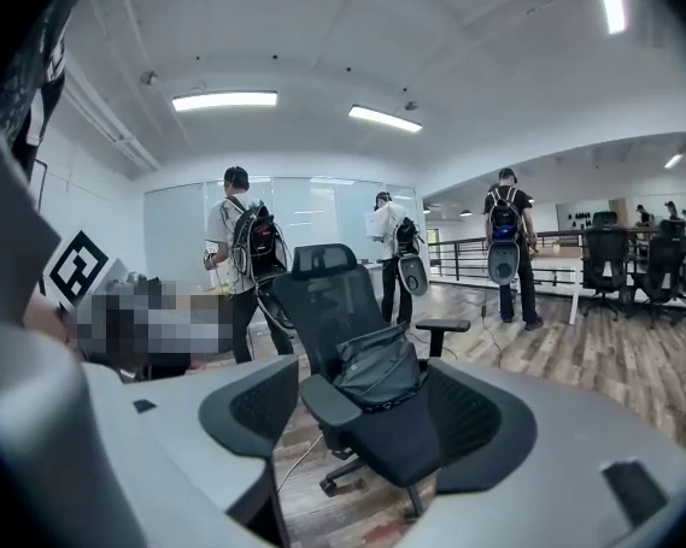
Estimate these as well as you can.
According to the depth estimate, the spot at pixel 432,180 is 3.6 m from the camera.
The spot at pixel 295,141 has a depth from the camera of 2.9 m.
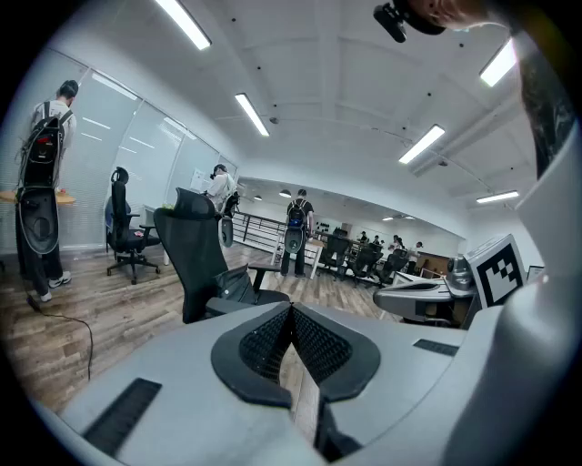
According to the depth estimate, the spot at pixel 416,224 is 4.2 m from the camera.
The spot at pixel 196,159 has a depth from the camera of 2.6 m.
